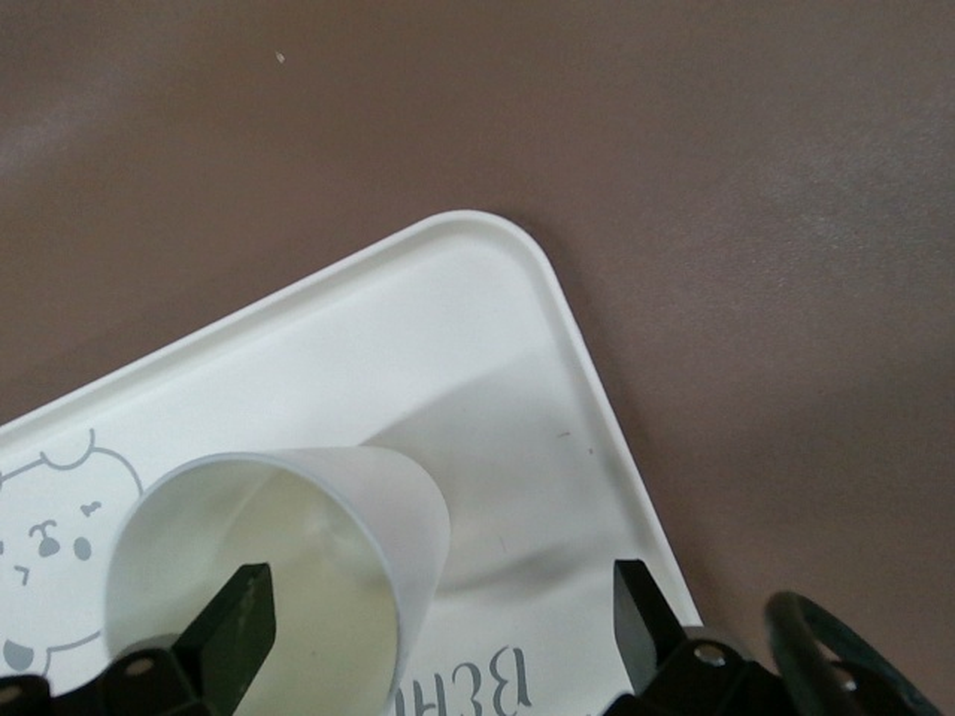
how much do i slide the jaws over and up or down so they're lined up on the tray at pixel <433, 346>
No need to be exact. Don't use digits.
left by one centimetre; up by six centimetres
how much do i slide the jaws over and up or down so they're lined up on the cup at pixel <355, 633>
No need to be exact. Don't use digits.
left by three centimetres; down by three centimetres
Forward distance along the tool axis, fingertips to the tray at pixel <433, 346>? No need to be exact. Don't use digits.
five centimetres
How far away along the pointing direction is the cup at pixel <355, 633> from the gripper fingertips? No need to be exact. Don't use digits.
two centimetres
